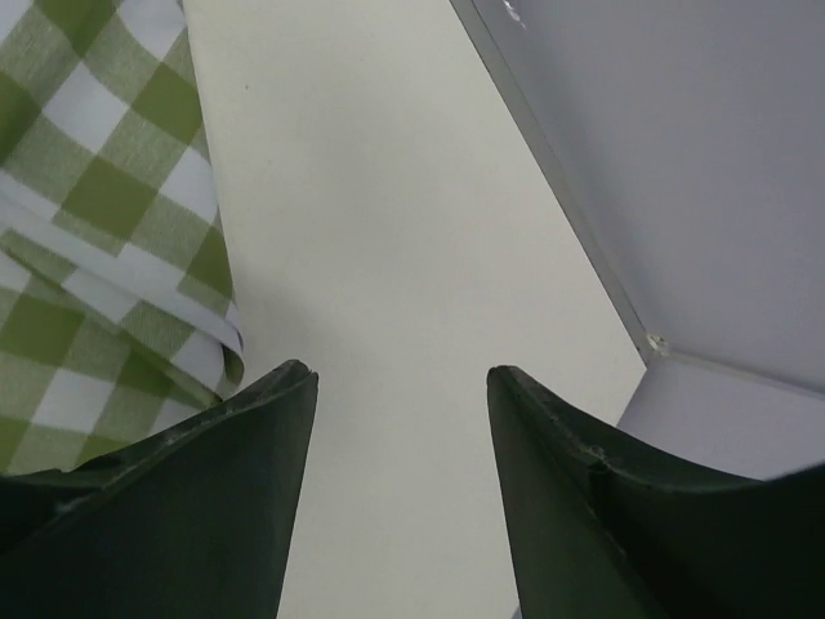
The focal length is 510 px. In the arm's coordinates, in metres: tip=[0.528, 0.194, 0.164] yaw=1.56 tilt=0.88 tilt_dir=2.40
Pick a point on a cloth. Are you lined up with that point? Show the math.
Cloth: at (121, 335)
Where the gripper would land if it went straight down: (235, 294)
Error right in the image: about -0.054 m
Error up in the image: about -0.010 m
Image right, in the arm's axes = (cos(yaw), sin(yaw)) = (cos(1.56), sin(1.56)) = (0.011, 1.000)
Image up, in the arm's axes = (-sin(yaw), cos(yaw)) = (-1.000, 0.011)
Move = error right * image right + error up * image up = -0.054 * (0.011, 1.000) + (-0.010) * (-1.000, 0.011) = (0.009, -0.054) m
Target = tip + move = (0.528, 0.194) + (0.009, -0.054) = (0.537, 0.140) m
Distance to move = sqrt(0.009^2 + (-0.054)^2) = 0.055 m
Lined up (within 0.02 m)? 0.055 >= 0.02, so no
